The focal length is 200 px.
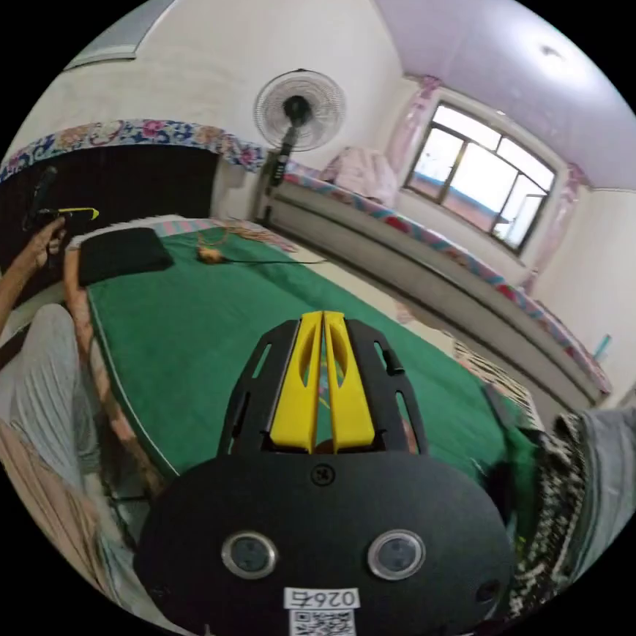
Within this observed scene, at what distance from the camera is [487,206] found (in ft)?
7.010

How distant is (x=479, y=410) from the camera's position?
1.644 ft

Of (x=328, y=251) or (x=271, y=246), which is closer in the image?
(x=271, y=246)

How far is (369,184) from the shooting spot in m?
1.884

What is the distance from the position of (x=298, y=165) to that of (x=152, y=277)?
1.730m

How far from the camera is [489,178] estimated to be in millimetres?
1935

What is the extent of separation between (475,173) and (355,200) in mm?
2663

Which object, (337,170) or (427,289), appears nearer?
(427,289)

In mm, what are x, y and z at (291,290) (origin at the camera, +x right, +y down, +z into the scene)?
(-94, -96, 720)

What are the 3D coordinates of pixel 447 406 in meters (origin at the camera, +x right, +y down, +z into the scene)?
(0.376, 0.261, 0.491)

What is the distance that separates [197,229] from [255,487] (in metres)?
1.130

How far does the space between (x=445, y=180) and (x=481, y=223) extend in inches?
33.68

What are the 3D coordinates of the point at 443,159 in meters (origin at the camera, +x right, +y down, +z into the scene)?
(1.864, -2.392, 2.158)

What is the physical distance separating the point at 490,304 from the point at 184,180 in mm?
1915

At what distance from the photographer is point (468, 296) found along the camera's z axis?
1.062 meters

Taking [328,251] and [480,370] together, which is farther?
[328,251]

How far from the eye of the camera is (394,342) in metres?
0.649

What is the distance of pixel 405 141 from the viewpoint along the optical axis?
6.884ft

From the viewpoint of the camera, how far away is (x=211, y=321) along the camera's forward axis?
0.486m

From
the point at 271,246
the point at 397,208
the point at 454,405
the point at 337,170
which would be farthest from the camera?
the point at 397,208

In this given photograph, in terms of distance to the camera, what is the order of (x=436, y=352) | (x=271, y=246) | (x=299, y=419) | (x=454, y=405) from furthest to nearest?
(x=271, y=246), (x=436, y=352), (x=454, y=405), (x=299, y=419)

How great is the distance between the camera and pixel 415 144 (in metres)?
2.200

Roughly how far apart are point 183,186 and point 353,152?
1.940 m
